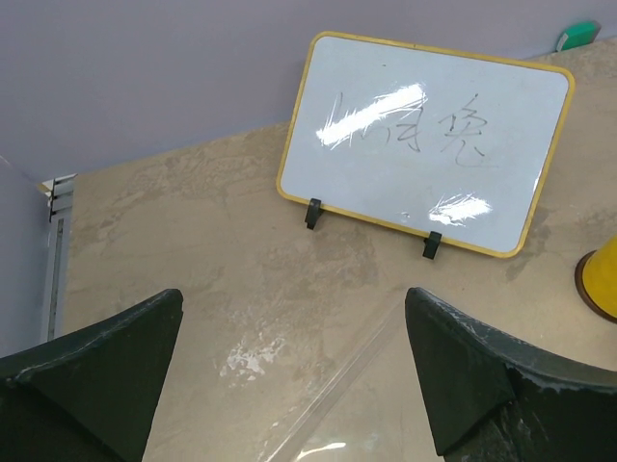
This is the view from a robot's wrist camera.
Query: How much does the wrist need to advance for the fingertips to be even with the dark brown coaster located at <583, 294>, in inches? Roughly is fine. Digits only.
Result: 6
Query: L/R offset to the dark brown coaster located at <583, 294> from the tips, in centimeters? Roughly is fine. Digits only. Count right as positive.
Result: +31
